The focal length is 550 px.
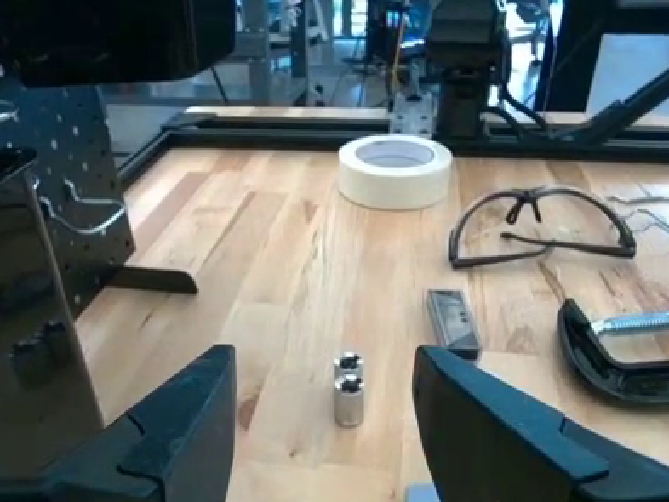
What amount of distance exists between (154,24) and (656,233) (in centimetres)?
45.9

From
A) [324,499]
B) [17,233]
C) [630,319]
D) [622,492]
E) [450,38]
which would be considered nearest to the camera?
[622,492]

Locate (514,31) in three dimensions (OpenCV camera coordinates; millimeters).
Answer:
(333, -408, 1078)

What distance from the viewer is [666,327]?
0.385 meters

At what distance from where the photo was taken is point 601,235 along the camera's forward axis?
0.507m

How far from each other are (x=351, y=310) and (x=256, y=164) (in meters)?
0.312

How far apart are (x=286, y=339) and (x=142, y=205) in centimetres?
27.7

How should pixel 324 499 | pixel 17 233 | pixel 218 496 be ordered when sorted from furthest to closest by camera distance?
pixel 324 499, pixel 17 233, pixel 218 496

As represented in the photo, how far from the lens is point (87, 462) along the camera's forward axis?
0.190 ft

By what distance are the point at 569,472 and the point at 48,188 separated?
13.59 inches

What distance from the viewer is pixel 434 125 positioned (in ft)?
2.269

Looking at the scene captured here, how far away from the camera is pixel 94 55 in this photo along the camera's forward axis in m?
0.263

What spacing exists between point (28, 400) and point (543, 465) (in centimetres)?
18.7

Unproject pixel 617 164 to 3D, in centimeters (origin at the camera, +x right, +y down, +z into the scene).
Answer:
(31.3, -9.6, 64.7)

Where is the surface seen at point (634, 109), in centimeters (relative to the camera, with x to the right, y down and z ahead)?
(32.1, -15.2, 62.9)

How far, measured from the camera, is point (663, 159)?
0.648 metres

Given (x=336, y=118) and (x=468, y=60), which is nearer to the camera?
(x=468, y=60)

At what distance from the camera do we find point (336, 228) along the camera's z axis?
1.717 ft

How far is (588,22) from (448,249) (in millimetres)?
788

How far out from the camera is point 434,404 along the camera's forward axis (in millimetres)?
95

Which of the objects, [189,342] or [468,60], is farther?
[468,60]

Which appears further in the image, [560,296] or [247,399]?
[560,296]

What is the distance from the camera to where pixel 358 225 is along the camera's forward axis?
53.0cm
